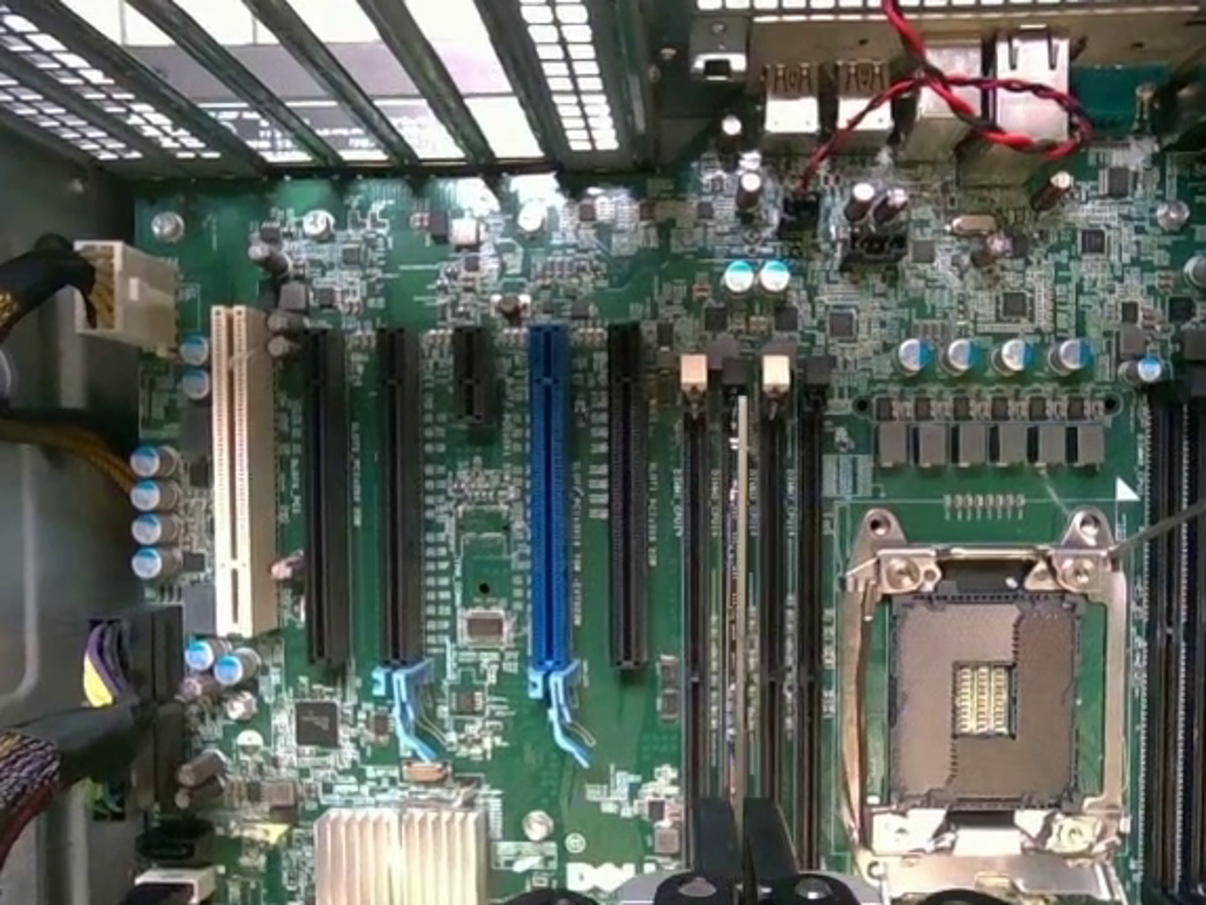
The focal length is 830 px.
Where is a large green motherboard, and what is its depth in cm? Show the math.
Location: (708, 527)
Edges: (723, 162), (792, 824)
Size in the image = √((792 − 723)² + (824 − 162)²) = 666 px
Real size ≈ 18.0 cm
Depth = focal length × real size / size in the image = 830 × 18.0 / 666 = 22.4 cm
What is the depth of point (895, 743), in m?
0.22
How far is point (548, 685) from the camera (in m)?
0.21
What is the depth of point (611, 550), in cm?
22.0
